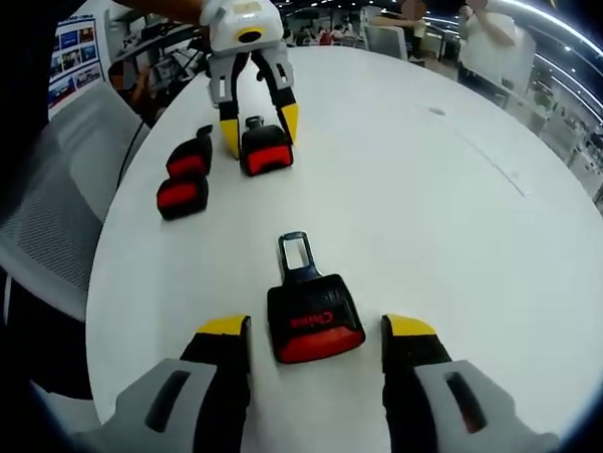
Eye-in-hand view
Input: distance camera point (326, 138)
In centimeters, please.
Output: Approximately 26.0 cm.
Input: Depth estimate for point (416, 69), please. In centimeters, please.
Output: It's about 68.0 cm away.
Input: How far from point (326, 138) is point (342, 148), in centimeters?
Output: That's roughly 3.2 cm.
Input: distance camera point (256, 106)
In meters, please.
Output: That's 0.358 m.
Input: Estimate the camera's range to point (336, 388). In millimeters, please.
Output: Estimated at 97 mm.
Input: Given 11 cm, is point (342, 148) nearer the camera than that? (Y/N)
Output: N
